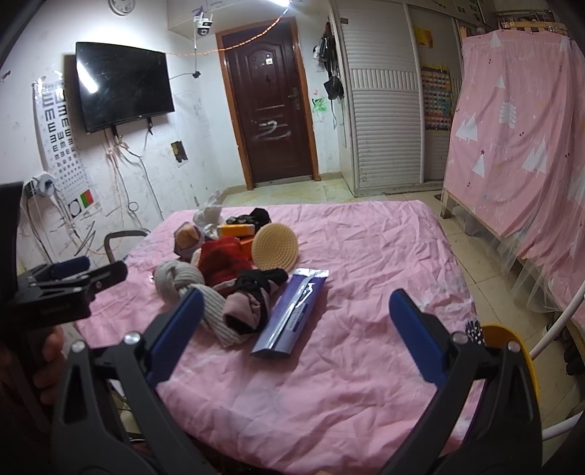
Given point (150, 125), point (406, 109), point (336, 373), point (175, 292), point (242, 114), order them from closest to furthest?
point (336, 373) < point (175, 292) < point (150, 125) < point (406, 109) < point (242, 114)

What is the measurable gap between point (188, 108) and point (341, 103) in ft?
4.838

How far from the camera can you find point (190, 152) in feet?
6.132

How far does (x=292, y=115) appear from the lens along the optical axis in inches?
90.88

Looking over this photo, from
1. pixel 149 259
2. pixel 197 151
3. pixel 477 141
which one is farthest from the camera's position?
pixel 197 151

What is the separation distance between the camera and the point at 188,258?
0.297 metres

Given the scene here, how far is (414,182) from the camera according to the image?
2.041m

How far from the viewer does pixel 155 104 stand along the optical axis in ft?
3.869

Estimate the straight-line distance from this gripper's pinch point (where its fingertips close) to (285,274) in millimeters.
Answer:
135

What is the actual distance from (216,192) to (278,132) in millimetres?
984

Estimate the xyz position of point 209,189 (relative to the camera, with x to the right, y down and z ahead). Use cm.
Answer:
(-92.7, -44.0, 226.0)

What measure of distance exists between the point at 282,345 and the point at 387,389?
0.098 metres

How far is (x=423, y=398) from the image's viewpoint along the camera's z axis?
11.9 centimetres

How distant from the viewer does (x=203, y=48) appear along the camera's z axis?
1.765 meters

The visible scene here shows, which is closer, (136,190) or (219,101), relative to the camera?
(136,190)

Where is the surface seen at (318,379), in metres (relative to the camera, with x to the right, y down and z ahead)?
(0.019, 0.125, 0.158)

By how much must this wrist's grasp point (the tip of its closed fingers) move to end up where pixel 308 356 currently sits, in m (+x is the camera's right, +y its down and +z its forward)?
(0.010, 0.077, 0.049)

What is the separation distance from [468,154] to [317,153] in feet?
5.591

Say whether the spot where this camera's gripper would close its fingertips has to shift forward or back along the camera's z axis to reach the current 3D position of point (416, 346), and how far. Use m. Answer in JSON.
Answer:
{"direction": "back", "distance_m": 0.051}

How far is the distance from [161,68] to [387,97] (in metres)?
1.890

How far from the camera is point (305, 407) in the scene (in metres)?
0.133

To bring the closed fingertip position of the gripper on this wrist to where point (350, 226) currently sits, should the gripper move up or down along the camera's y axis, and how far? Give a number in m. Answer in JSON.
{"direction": "up", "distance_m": 0.043}

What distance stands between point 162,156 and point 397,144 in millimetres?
2018

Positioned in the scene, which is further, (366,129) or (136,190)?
(366,129)

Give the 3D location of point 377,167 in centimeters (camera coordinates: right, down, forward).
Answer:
(77.1, -59.7, 198.0)

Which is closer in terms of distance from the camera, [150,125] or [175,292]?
[175,292]

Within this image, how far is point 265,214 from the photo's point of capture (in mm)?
353
